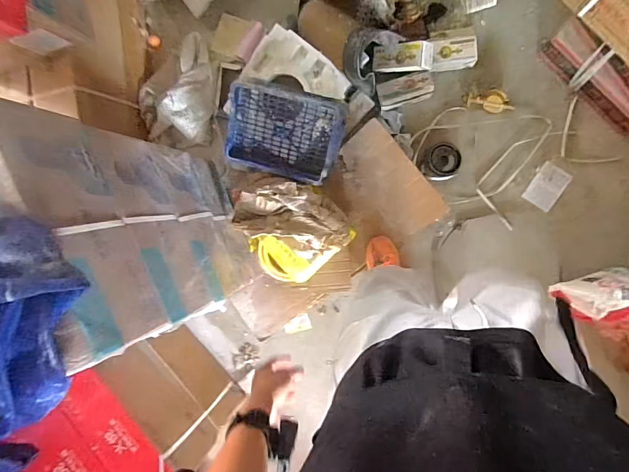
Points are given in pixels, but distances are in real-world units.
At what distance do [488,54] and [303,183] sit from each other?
2.610ft

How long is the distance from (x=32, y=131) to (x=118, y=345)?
0.404m

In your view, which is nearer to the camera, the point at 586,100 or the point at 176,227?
the point at 176,227

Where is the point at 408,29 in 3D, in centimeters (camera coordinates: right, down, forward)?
(32.7, -71.7, 134.6)

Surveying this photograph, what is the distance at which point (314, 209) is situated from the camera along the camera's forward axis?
130.5 centimetres

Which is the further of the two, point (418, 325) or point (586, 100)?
point (586, 100)

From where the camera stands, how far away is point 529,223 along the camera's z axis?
134.1 cm

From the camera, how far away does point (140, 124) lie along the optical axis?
4.510ft

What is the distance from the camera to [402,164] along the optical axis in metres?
1.306

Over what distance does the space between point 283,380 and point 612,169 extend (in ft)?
4.339

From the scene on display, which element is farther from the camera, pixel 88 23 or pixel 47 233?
pixel 88 23

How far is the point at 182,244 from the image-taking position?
41.43 inches

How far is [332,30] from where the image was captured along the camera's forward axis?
4.286 feet

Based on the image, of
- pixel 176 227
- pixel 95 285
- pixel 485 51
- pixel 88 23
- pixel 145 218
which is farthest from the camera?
pixel 485 51

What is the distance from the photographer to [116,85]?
4.350 ft

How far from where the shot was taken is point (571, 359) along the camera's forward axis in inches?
19.76

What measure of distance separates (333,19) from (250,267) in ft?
2.951

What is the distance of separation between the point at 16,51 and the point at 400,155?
1.135m

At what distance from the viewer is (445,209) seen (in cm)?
133.6

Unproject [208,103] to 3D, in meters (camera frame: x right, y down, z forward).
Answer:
(-0.394, -0.493, 1.482)

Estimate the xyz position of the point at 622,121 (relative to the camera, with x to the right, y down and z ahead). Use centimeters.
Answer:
(101.0, -37.3, 123.8)

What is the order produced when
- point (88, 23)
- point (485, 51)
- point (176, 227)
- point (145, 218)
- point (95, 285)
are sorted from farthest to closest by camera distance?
point (485, 51), point (88, 23), point (176, 227), point (145, 218), point (95, 285)

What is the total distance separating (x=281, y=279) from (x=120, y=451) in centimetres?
71.6
